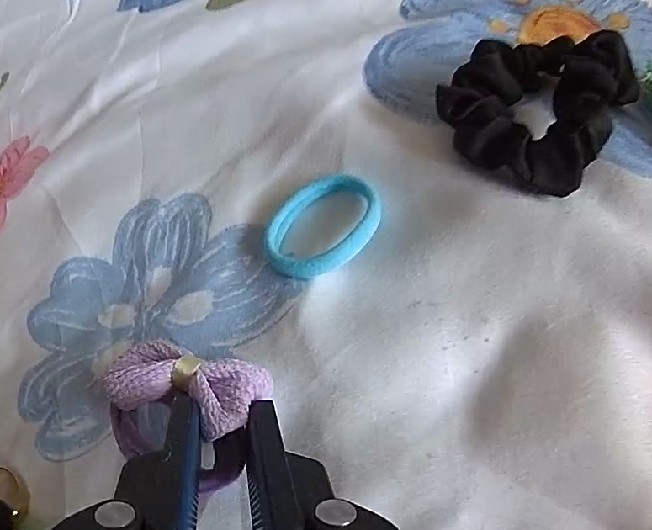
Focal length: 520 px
Which one's further back, the spot at pixel 373,44 or the spot at pixel 395,298?
Answer:
spot at pixel 373,44
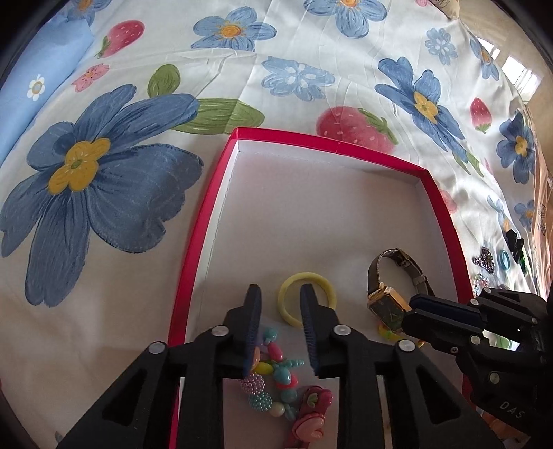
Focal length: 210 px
Which one's further back, the spot at pixel 443,191 or the spot at pixel 402,281?
Answer:
spot at pixel 443,191
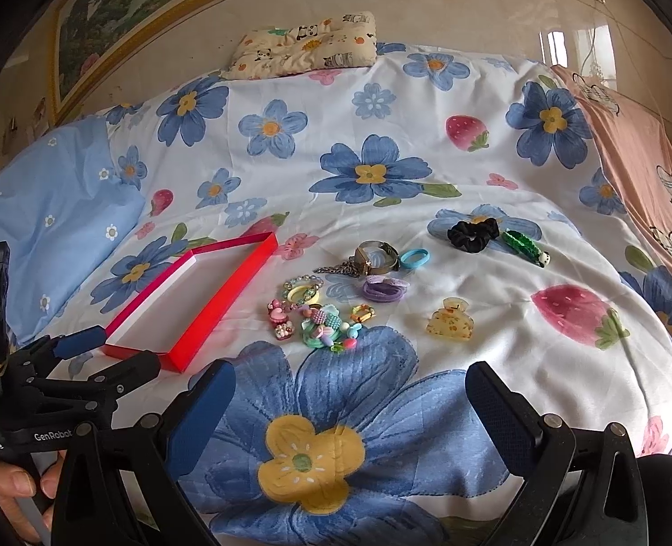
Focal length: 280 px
Which one's further back, the spot at pixel 136,194 or the spot at pixel 208,270?
Answer:
spot at pixel 136,194
